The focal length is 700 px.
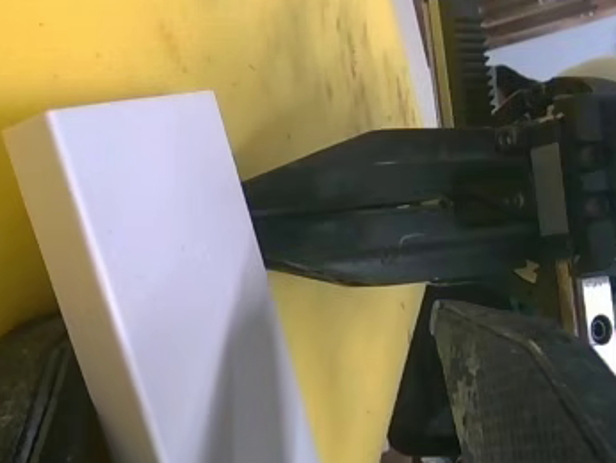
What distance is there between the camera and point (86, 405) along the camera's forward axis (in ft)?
0.214

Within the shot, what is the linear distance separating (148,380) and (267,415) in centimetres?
3.7

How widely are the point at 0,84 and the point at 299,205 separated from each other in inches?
2.40

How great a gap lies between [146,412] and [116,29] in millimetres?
64

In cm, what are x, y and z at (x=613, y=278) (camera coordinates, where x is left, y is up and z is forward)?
(-6.4, -1.0, 15.7)

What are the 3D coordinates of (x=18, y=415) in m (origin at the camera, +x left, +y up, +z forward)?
(0.026, -0.017, 0.060)

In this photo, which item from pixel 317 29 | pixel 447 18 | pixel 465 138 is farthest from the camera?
pixel 317 29

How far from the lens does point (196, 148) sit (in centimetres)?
9.3

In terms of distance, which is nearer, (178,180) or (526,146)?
(178,180)

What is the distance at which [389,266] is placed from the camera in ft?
0.445

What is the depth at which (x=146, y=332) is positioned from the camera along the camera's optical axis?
0.065 m

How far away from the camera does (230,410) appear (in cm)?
8.3

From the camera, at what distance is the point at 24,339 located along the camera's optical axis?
72mm

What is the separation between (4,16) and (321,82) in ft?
0.423

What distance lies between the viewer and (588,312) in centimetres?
14.9

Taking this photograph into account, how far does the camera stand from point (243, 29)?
0.152 meters

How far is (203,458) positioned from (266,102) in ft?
0.330

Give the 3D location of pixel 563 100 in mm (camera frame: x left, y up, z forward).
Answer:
(-50, 26, 147)

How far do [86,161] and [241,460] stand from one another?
0.137ft

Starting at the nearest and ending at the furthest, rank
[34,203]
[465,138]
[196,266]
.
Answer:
[34,203] → [196,266] → [465,138]

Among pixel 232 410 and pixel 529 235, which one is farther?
pixel 529 235

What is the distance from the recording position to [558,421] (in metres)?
0.068

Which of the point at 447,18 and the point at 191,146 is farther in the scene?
the point at 447,18
